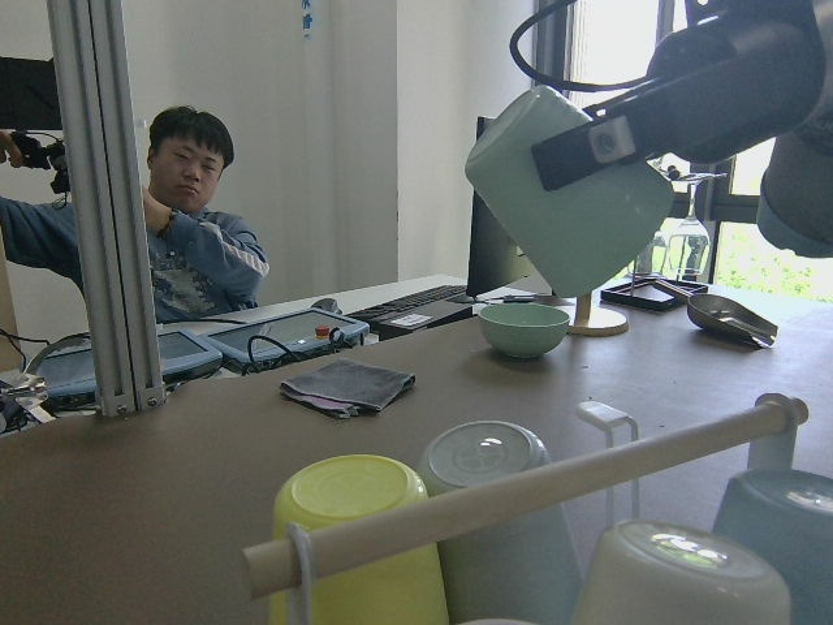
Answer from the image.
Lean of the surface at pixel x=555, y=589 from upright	10°
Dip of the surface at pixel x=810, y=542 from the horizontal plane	59°
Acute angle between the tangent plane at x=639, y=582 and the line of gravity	43°
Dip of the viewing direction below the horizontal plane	15°
